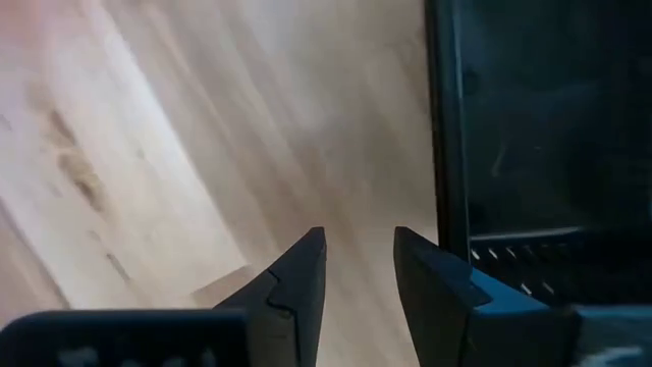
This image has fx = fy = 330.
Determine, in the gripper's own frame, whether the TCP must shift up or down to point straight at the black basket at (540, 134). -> Up.
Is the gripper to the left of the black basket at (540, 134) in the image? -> Yes.
